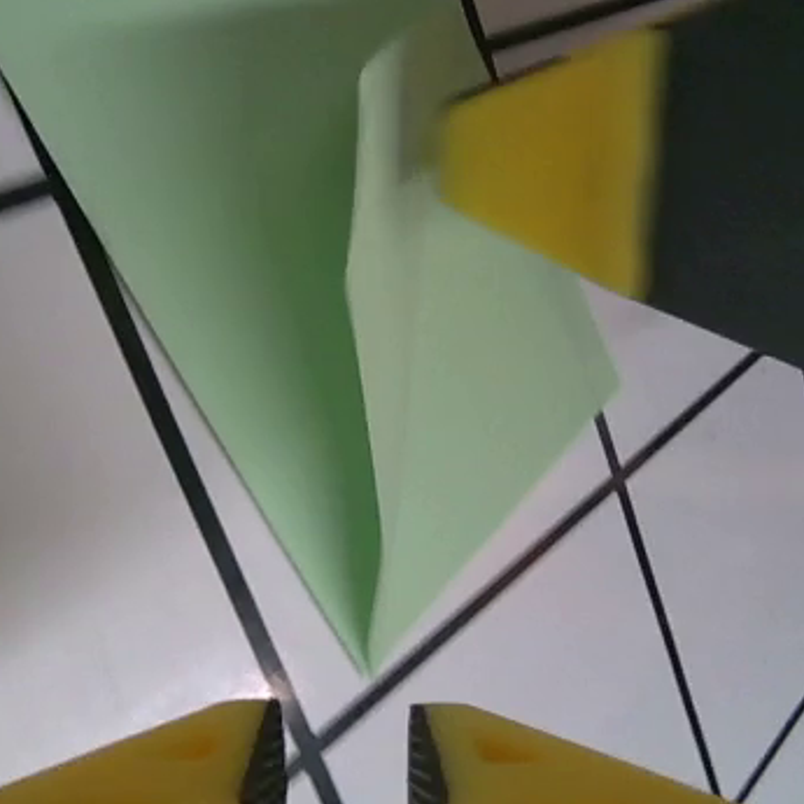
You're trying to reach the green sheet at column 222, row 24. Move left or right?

left

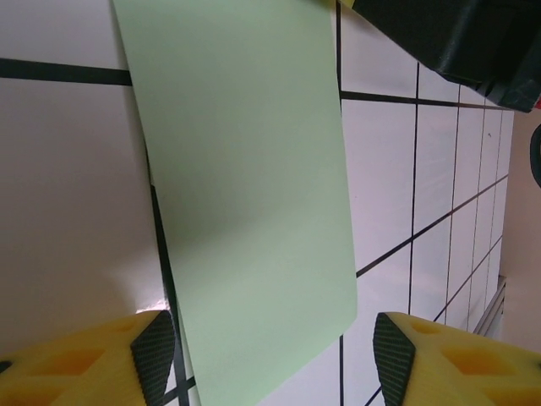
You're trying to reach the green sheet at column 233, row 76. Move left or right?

left

